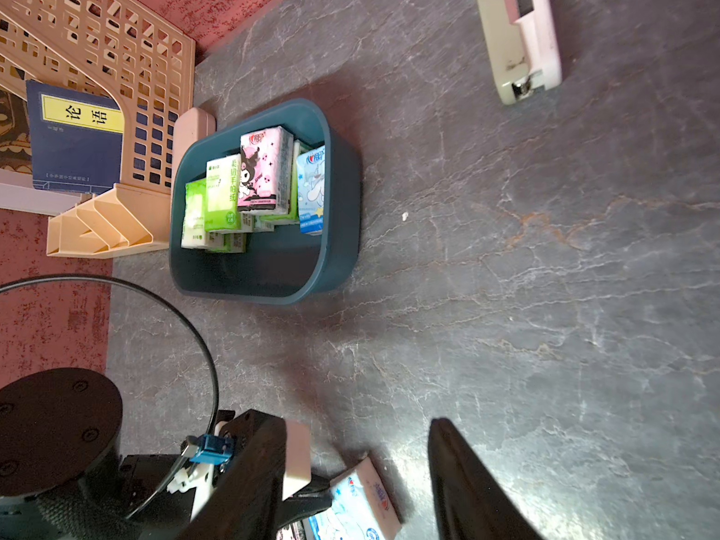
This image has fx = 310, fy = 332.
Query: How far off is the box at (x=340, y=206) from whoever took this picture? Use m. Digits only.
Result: 0.25
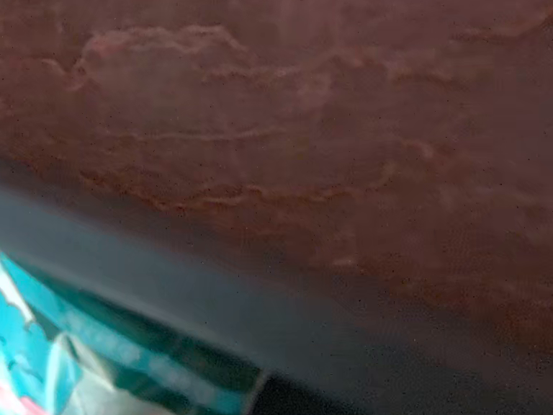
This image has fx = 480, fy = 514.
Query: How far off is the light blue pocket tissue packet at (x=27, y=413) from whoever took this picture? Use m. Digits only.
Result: 0.08
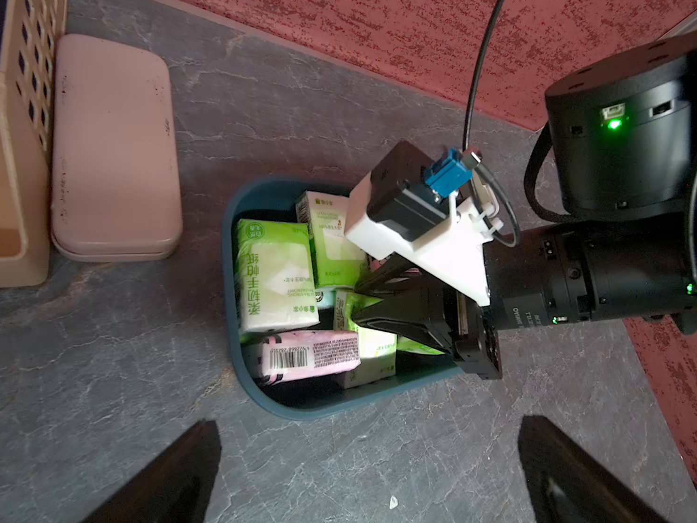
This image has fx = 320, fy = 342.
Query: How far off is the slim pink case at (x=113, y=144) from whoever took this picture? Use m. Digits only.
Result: 0.23
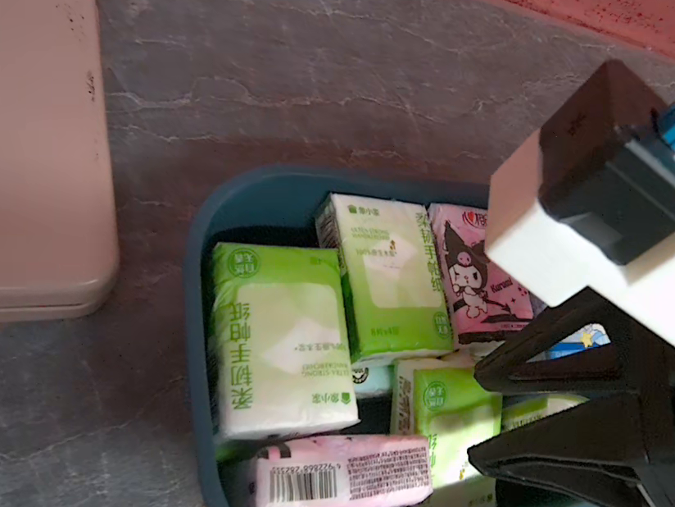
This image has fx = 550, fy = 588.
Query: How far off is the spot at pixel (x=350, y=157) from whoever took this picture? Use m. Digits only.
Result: 0.36
